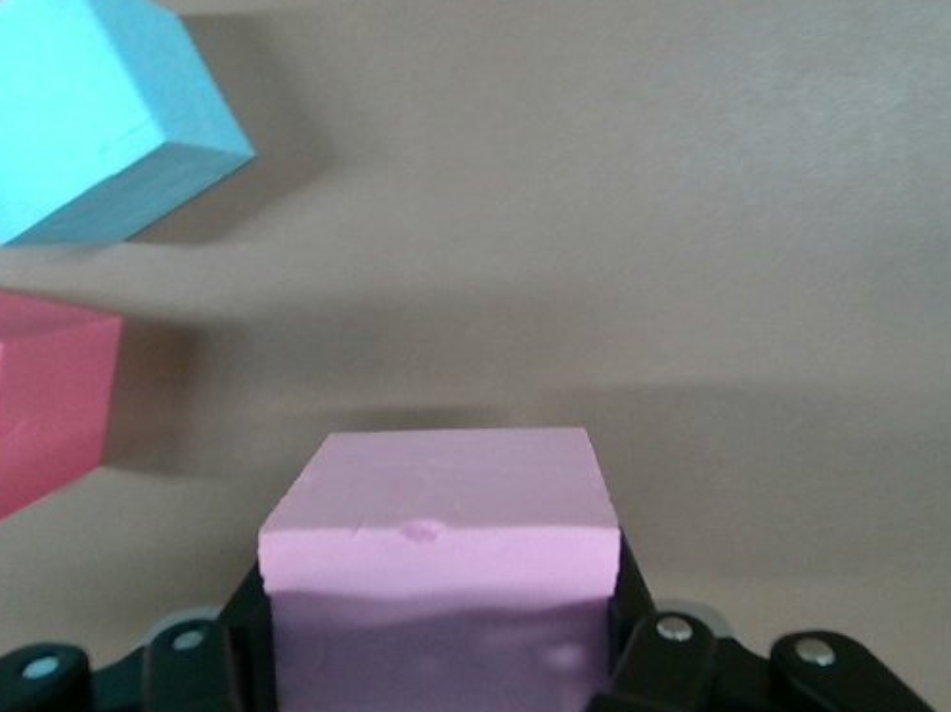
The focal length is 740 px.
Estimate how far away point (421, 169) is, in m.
0.259
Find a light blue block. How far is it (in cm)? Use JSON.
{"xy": [71, 108], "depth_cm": 20.6}
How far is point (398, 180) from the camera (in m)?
0.260
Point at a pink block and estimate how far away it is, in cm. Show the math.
Pixel: (442, 563)
Opposite edges: (266, 584), (613, 584)
Apparent size = 613 − 266 = 347 px
Physical size ≈ 6.0 cm
Distance = focal length × physical size / apparent size = 740 × 6.0 / 347 = 12.8 cm
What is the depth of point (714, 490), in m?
0.258
